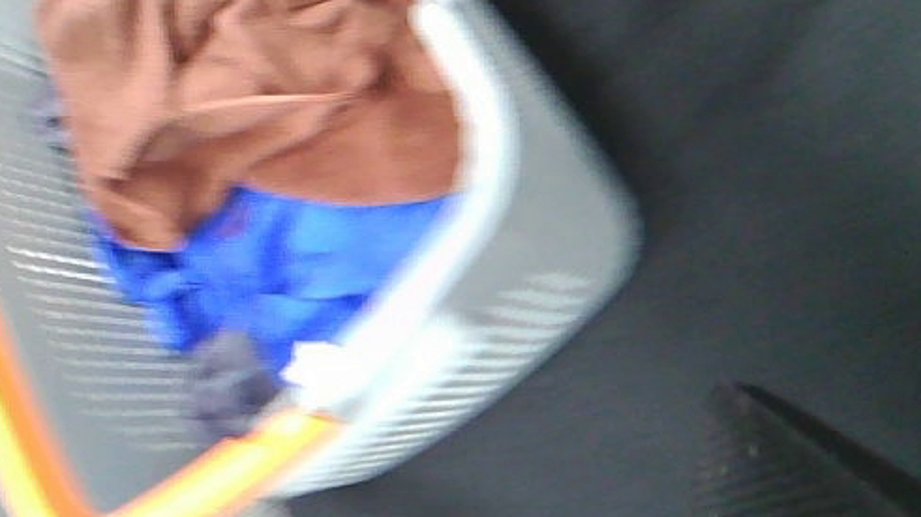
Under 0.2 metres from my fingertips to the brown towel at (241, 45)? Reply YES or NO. NO
